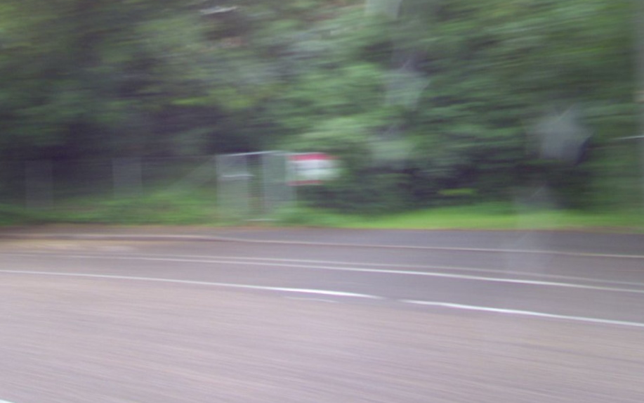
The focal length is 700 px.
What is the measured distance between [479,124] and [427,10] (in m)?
10.2

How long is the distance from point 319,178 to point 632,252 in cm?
681

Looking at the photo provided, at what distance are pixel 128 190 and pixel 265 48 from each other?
7.72 meters

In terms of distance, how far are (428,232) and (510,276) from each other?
17.2 feet

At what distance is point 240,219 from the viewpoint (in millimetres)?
15339

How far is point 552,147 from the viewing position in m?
18.0

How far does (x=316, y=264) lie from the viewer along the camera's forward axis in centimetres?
1020

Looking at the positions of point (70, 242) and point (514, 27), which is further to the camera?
point (514, 27)

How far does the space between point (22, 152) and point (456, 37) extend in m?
13.2

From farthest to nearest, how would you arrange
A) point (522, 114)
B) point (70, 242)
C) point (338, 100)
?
point (338, 100) → point (522, 114) → point (70, 242)

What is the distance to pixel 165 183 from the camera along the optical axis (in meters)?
17.4

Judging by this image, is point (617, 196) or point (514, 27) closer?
point (617, 196)

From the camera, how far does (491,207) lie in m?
19.3

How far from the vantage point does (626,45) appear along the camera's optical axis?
561 inches

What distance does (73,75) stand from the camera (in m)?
16.0

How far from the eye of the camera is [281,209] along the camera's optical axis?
50.2 ft

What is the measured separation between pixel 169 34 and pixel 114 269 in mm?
5827

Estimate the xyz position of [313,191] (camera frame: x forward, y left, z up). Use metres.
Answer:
(16.02, 0.22, 0.23)

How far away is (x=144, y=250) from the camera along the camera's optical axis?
12.6m

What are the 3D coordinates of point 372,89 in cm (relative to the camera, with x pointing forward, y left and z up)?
(2123, -149, 329)

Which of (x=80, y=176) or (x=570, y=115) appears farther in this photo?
(x=80, y=176)

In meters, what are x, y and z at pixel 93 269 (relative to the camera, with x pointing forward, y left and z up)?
(10.05, 3.34, -0.97)

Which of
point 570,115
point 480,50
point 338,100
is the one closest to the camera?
point 570,115
